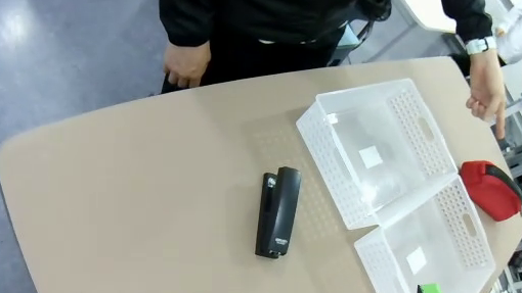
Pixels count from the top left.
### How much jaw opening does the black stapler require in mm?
46 mm

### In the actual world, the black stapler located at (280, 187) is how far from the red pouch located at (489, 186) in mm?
576 mm

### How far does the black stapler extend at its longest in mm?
117 mm

